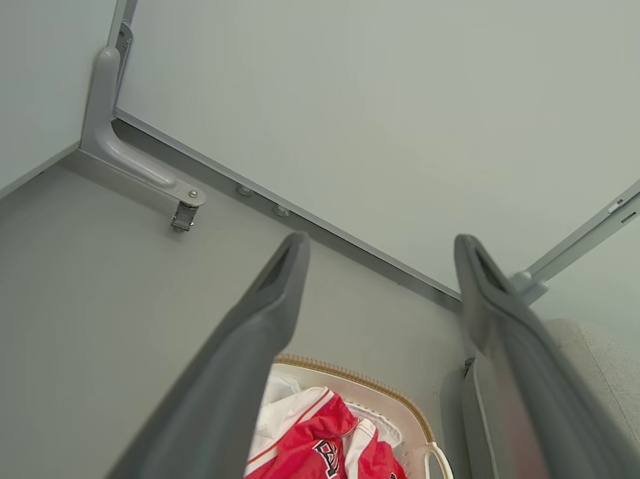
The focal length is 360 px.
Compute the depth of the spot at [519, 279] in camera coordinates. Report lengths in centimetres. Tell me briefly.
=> The camera sees the spot at [519, 279] at a depth of 82.7 cm.
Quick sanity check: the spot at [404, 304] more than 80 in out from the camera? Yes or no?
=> no
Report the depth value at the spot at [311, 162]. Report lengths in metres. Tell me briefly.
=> The range from the camera to the spot at [311, 162] is 0.743 m.
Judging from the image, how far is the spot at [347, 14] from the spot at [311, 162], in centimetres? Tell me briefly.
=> distance from the spot at [347, 14] to the spot at [311, 162] is roughly 27.2 cm
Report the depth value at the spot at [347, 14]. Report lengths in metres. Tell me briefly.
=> The depth of the spot at [347, 14] is 0.579 m.
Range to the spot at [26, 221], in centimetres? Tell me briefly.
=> The camera is separated from the spot at [26, 221] by 60.0 cm.
